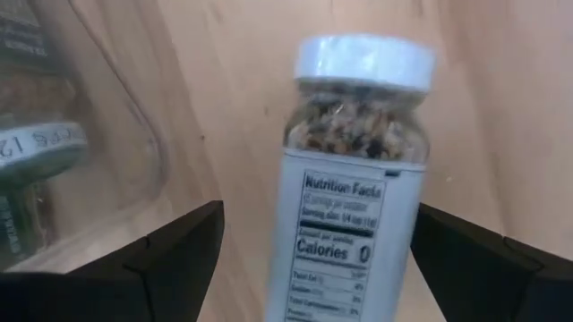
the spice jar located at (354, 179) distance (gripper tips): 3.8 centimeters
